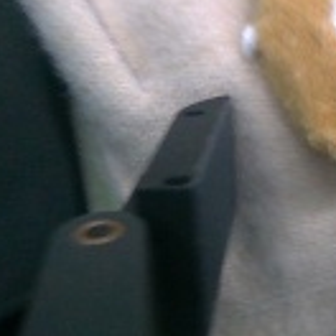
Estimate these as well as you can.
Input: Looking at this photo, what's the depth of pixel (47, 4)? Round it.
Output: Approximately 12 centimetres.
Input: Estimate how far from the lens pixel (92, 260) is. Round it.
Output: Approximately 7 centimetres.
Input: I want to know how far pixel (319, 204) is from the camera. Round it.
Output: Approximately 9 centimetres.
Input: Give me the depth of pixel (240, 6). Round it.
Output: Approximately 10 centimetres.
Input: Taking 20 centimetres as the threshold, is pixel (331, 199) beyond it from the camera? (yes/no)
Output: No.
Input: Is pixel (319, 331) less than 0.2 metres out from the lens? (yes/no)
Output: Yes.
